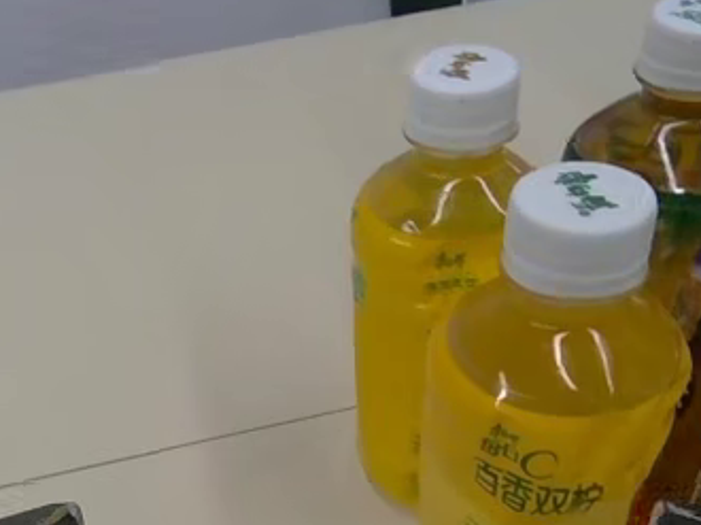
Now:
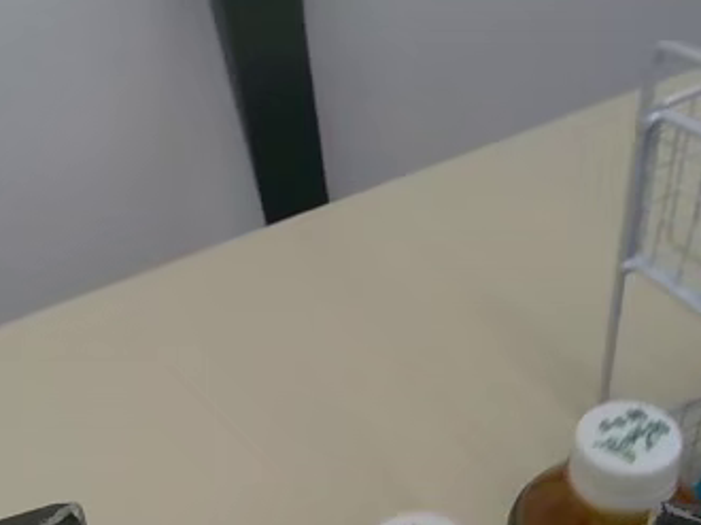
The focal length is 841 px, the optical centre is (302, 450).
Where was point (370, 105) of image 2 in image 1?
out of view
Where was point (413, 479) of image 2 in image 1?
hidden
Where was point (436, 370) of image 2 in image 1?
[530, 143]
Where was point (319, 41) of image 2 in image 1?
out of view
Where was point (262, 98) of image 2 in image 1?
out of view
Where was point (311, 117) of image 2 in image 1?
out of view
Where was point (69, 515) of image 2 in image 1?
on the gripper
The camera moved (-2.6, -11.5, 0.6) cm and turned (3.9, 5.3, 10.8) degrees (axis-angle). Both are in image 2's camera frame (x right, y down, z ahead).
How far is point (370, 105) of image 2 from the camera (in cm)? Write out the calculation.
In image 1: out of view, so can't triangulate
Estimated depth ≈ 77.1 cm
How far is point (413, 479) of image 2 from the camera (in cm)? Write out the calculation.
In image 1: hidden, so can't triangulate
Estimated depth ≈ 44.2 cm
